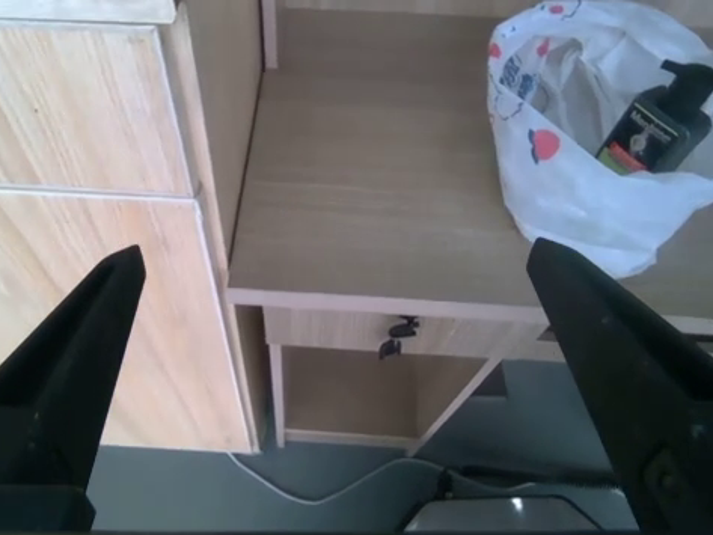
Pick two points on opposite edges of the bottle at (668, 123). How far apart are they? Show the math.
Real size ≈ 6.3 cm
Edge pixels: (637, 99), (695, 144)
Size in the image = √((695 − 637)² + (144 − 99)²) = 73 px
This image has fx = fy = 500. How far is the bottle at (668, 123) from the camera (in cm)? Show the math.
Distance from the camera = focal length × real size / size in the image = 500 × 6.3 / 73 = 43.2 cm
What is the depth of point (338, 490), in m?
1.020
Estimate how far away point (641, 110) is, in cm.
45.4
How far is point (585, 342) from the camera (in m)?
0.107
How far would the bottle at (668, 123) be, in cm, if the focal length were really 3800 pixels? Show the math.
Distance from the camera = focal length × real size / size in the image = 3800 × 6.3 / 73 = 327.9 cm
